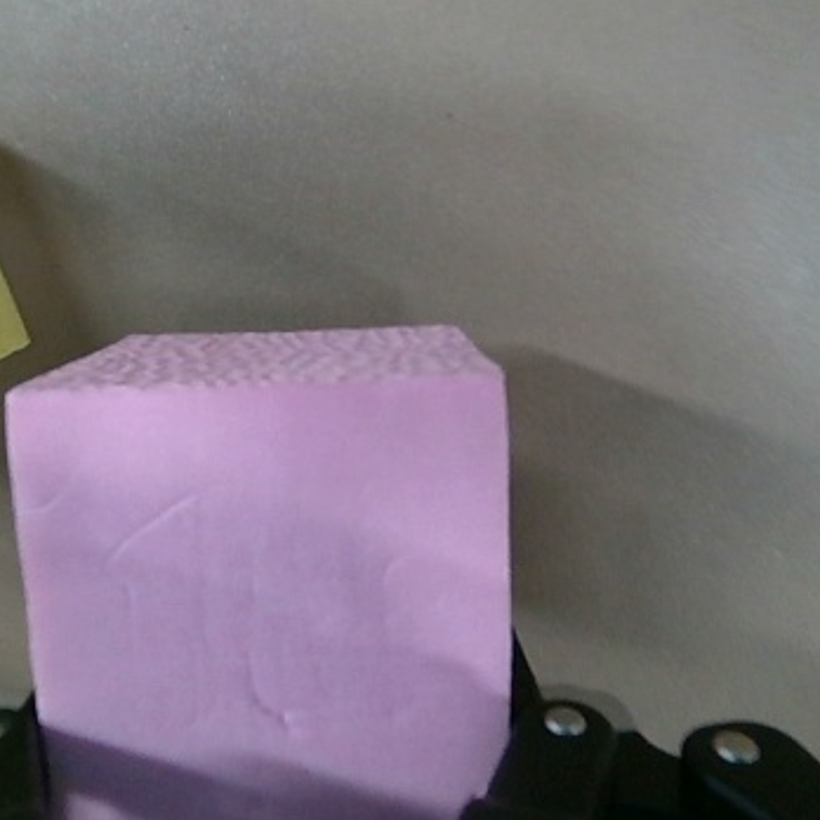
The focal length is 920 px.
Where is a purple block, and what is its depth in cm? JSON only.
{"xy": [265, 517], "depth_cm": 10.5}
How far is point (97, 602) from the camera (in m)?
0.11
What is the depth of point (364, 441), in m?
0.10
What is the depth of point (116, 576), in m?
0.11
